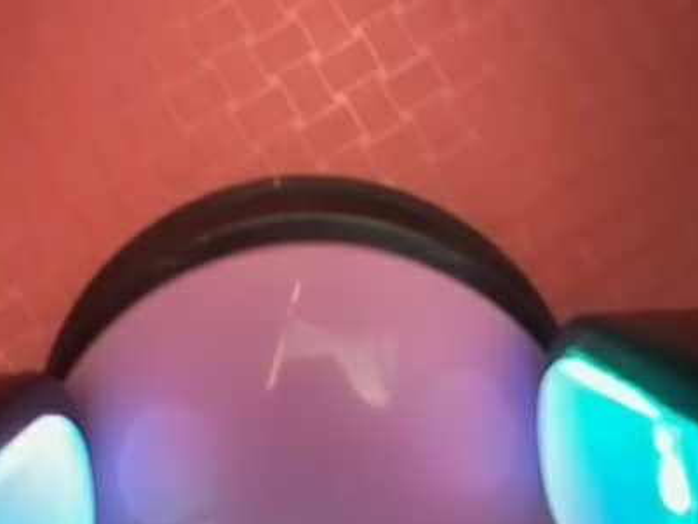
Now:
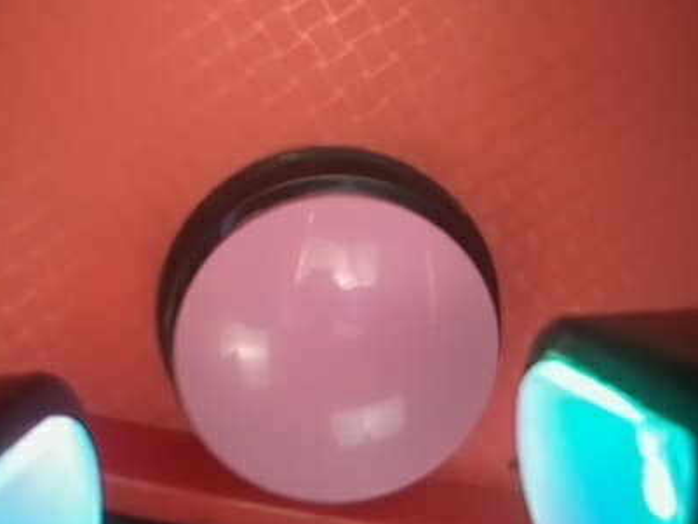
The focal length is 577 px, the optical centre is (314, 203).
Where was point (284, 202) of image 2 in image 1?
moved
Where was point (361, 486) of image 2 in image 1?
out of view
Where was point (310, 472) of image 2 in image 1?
out of view
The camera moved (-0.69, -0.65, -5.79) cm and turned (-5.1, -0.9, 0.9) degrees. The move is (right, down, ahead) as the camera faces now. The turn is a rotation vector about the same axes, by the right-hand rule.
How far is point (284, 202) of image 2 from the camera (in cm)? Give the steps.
Same point in image 1: it moved, so can't triangulate
Estimated depth: about 12.1 cm
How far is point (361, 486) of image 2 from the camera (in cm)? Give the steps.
Same point in image 1: out of view, so can't triangulate
Estimated depth: about 12.9 cm
